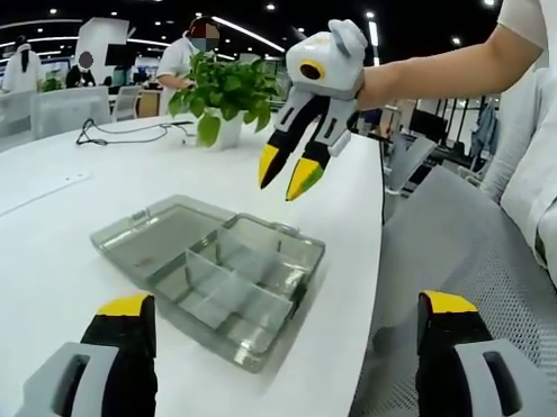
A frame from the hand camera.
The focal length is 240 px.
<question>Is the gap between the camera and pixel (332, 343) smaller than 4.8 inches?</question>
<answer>no</answer>
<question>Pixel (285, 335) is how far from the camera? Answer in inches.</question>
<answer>Maybe 7.9 inches.</answer>
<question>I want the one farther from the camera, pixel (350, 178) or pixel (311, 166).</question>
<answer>Pixel (350, 178), it's more distant.</answer>
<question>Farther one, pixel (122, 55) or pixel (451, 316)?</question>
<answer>Pixel (122, 55) is deeper.</answer>
